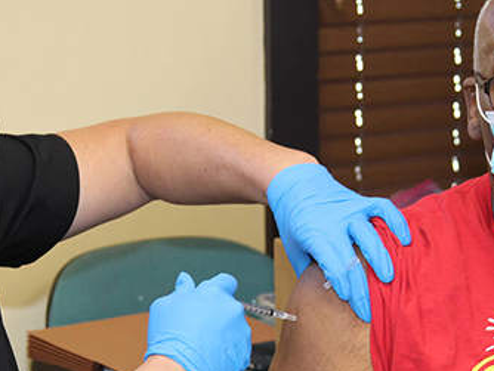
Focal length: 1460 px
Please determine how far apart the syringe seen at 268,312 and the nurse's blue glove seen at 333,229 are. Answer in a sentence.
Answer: A straight line from the syringe seen at 268,312 to the nurse's blue glove seen at 333,229 would be 0.11 m long.
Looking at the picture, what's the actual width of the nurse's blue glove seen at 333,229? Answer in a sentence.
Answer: In reality, the nurse's blue glove seen at 333,229 is 0.11 m wide.
